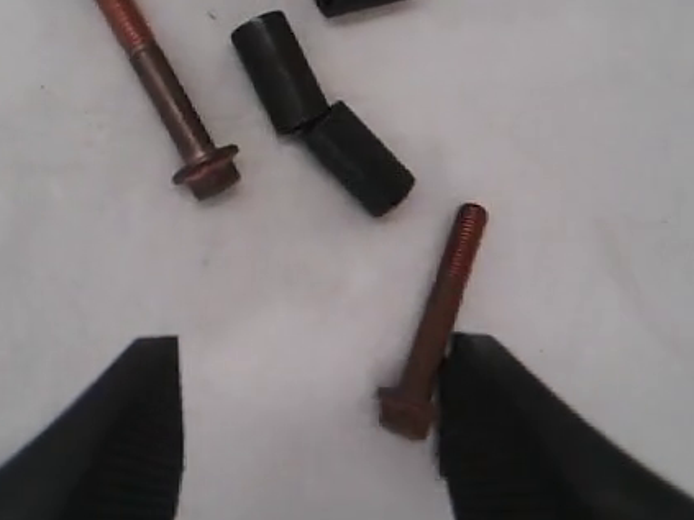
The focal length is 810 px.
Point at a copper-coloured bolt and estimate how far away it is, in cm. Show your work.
Position in the image: (407, 409)
Edges: (398, 434), (457, 210)
Size in pixels = √((457 - 398)² + (434 - 210)²) = 232 px
Physical size ≈ 7.3 cm
Distance = focal length × physical size / size in pixels = 810 × 7.3 / 232 = 25.5 cm
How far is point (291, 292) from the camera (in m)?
0.25
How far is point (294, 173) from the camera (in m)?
0.25
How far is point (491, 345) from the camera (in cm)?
11.2
